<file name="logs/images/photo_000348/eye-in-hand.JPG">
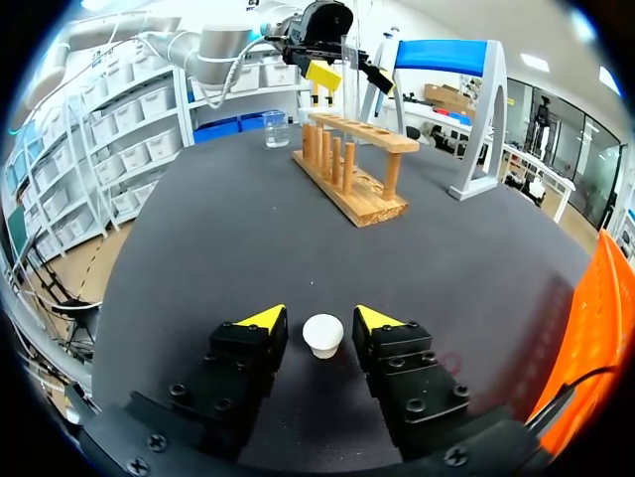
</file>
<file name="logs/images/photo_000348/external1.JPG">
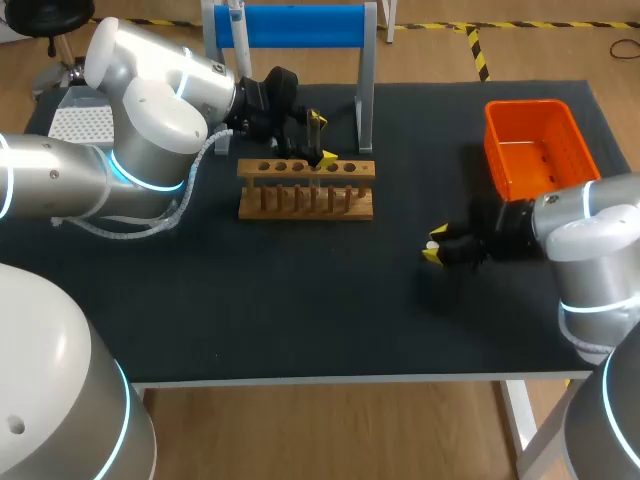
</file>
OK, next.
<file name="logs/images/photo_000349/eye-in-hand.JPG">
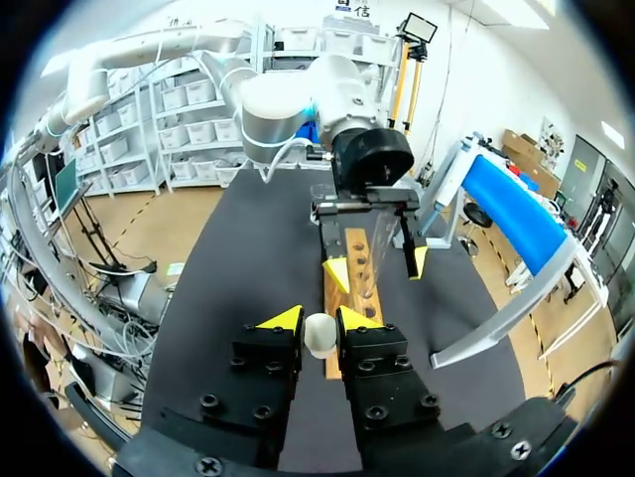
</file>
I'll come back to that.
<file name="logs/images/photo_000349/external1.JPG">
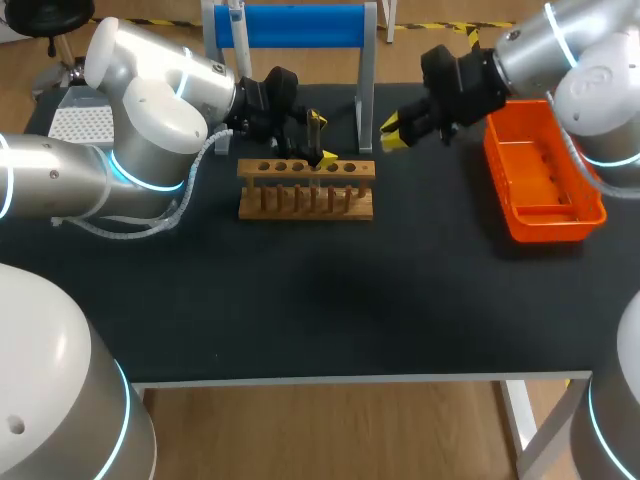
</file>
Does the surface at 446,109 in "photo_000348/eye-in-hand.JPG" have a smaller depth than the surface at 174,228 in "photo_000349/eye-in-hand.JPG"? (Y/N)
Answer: N
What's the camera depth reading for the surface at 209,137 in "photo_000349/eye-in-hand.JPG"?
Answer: 1667 millimetres
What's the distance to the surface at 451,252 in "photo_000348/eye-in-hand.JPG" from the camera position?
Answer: 178 millimetres
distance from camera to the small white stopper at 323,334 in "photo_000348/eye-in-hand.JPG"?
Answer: 100 millimetres
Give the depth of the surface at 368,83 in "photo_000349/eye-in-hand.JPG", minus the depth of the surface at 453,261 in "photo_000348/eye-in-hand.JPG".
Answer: 1180 millimetres
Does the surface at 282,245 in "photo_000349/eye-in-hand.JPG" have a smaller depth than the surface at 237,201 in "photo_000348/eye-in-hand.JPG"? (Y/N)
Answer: N
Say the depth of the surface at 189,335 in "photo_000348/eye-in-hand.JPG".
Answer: 118 millimetres
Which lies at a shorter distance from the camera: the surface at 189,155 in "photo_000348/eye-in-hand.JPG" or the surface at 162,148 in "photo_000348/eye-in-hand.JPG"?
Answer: the surface at 189,155 in "photo_000348/eye-in-hand.JPG"
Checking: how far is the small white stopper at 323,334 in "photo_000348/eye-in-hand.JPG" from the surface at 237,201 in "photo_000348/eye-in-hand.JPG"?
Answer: 221 millimetres
